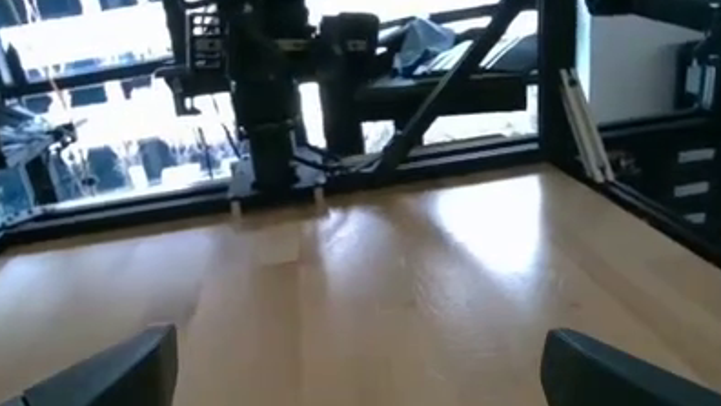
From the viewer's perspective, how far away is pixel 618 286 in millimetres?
461

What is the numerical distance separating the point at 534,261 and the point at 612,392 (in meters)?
0.445

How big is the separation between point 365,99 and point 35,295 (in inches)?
24.96

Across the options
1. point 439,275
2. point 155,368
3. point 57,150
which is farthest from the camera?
point 57,150

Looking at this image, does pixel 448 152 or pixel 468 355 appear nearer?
pixel 468 355

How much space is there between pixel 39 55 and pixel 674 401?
335.2 cm

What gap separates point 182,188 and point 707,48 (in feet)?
2.231

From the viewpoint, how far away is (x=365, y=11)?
2.012 feet

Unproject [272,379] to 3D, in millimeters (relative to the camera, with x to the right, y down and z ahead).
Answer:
(-61, 123, 397)

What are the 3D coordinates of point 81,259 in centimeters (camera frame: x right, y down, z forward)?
(-32.5, 6.5, 65.6)

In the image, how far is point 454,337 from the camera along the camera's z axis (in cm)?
42.0

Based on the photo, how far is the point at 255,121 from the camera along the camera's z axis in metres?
0.718

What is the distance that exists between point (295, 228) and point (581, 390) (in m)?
0.580

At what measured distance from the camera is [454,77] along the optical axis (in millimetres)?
730

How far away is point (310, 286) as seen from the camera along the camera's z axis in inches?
20.56

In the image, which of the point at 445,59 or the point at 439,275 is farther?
the point at 445,59

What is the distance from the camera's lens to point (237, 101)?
70.6cm

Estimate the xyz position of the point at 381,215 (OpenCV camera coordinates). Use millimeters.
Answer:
(22, 15, 668)

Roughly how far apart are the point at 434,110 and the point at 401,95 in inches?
10.74

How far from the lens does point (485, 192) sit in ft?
2.288

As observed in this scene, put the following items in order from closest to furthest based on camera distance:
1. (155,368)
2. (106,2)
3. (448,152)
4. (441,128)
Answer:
(155,368) → (448,152) → (441,128) → (106,2)

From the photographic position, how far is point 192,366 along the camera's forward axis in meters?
0.423

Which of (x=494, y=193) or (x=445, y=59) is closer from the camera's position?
(x=494, y=193)
